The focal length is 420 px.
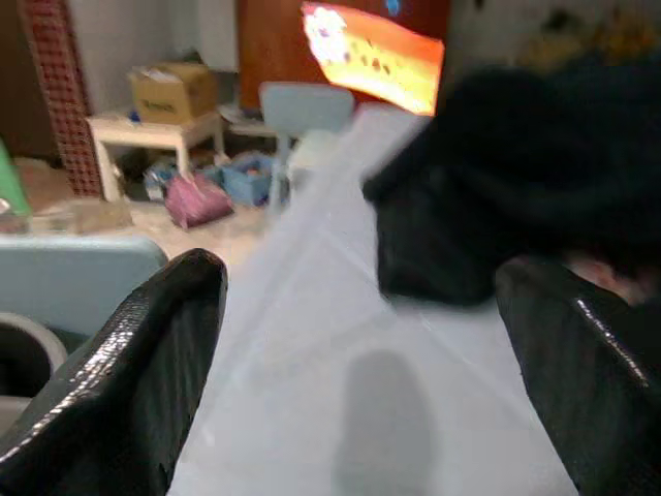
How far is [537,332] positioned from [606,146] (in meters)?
0.159

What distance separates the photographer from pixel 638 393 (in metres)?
0.061

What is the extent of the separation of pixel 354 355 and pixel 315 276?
6.4 centimetres

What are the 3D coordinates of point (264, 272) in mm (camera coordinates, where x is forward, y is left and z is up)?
(224, 36, -15)

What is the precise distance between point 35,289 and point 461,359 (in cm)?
44.9

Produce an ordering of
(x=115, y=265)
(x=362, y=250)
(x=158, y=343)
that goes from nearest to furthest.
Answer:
(x=158, y=343) → (x=362, y=250) → (x=115, y=265)

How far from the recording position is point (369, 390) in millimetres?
153

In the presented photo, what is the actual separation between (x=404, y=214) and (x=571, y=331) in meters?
0.176

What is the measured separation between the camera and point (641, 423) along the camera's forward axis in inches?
2.38

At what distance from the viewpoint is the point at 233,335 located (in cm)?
17.7

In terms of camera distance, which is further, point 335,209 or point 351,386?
point 335,209

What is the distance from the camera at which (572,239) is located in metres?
0.208

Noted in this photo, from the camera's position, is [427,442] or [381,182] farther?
[381,182]

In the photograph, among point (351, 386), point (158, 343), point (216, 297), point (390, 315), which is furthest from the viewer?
point (390, 315)

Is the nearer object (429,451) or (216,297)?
(216,297)

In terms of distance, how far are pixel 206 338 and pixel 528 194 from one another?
18.2 centimetres

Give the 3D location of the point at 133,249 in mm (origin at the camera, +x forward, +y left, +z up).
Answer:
(433, 208, -5)

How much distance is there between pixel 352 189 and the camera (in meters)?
0.351

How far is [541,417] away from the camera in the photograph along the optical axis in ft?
0.273

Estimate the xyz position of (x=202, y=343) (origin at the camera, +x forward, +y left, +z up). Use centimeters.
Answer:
(8.2, 2.6, -2.0)

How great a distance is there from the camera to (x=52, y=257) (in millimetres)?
424

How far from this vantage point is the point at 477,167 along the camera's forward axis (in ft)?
0.733

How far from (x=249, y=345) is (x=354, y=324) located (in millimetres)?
48
